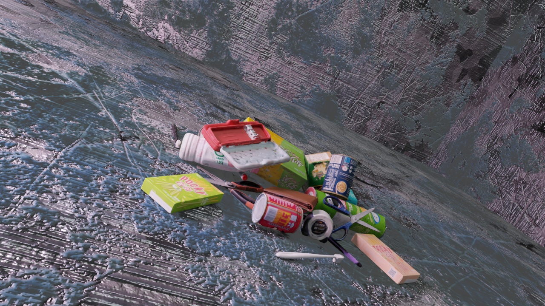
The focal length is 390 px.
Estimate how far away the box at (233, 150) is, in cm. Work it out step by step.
Edge pixels: (201, 130), (289, 158)
Physical span ≈ 22.7 cm
Span in the image = √((289 − 201)² + (158 − 130)²) = 92 px
Depth = focal length × physical span ÷ span in the image = 390 × 22.7 ÷ 92 = 96.2 cm
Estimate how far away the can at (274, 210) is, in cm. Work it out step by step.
Edge pixels: (253, 205), (302, 222)
Physical span ≈ 11.0 cm
Span in the image = √((302 − 253)² + (222 − 205)²) = 52 px
Depth = focal length × physical span ÷ span in the image = 390 × 11.0 ÷ 52 = 82.5 cm
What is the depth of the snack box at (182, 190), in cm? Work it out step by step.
Edge pixels: (149, 196), (219, 189)
Physical span ≈ 14.0 cm
Span in the image = √((219 − 149)² + (196 − 189)²) = 70 px
Depth = focal length × physical span ÷ span in the image = 390 × 14.0 ÷ 70 = 78.0 cm
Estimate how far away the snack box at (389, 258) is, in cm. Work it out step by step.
Edge pixels: (355, 233), (412, 282)
Physical span ≈ 18.4 cm
Span in the image = √((412 − 355)² + (282 − 233)²) = 75 px
Depth = focal length × physical span ÷ span in the image = 390 × 18.4 ÷ 75 = 95.7 cm
